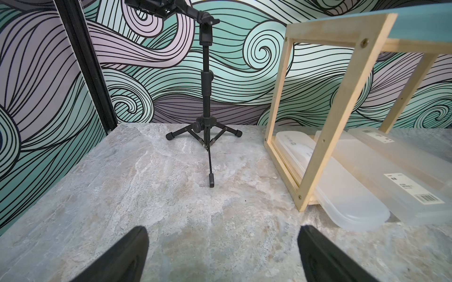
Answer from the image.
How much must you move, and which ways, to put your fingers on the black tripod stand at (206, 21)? Left 2.4 cm / up 13.1 cm / forward 21.3 cm.
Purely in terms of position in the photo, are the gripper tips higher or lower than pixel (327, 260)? Higher.
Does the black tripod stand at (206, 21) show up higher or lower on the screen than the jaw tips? Higher.
